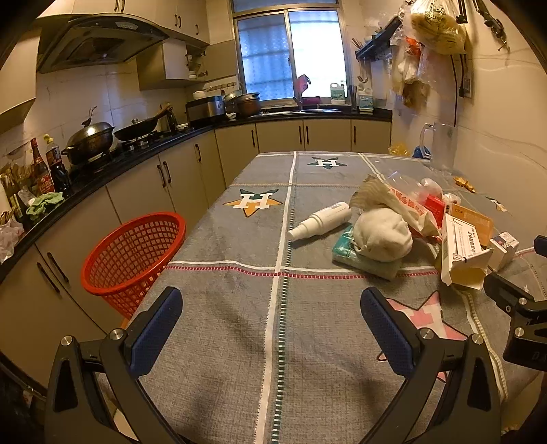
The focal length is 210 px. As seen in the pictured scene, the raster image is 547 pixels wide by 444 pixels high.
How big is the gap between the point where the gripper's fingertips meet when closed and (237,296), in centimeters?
8.1

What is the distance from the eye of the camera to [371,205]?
0.677ft

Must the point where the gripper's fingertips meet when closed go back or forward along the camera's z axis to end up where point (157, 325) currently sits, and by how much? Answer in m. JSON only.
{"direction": "back", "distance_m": 0.054}

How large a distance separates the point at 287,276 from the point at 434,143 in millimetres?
593

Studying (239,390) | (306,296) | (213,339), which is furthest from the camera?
(306,296)

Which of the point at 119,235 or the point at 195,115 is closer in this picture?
the point at 119,235

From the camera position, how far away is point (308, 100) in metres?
1.731

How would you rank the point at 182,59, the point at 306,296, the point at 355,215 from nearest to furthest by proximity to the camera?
the point at 306,296
the point at 355,215
the point at 182,59

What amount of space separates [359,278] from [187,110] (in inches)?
72.13

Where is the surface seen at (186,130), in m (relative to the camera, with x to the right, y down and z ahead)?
(-0.651, -0.735, 1.379)

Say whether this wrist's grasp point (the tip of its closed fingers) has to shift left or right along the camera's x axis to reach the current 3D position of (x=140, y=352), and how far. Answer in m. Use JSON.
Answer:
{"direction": "left", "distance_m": 0.051}

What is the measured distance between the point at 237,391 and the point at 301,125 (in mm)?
1619

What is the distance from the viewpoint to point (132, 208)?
80.1 centimetres

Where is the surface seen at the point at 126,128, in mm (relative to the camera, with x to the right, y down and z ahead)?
(-883, -596, 944)

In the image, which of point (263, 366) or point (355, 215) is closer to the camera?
point (263, 366)

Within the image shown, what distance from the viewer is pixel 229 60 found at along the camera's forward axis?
5.292ft

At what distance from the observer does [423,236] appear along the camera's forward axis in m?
0.191

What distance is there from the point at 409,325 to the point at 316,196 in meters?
0.315

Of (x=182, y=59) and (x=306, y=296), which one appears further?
(x=182, y=59)

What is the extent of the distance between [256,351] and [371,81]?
214.6cm

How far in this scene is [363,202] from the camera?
214mm

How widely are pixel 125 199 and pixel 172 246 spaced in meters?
0.725

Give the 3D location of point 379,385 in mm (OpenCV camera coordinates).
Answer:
(80, 117, 106)

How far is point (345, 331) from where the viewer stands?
0.503 feet

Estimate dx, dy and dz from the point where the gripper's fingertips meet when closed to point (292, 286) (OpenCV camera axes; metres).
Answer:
(0.020, 0.024, 0.073)

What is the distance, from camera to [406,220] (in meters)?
0.191

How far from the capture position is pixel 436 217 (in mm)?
249
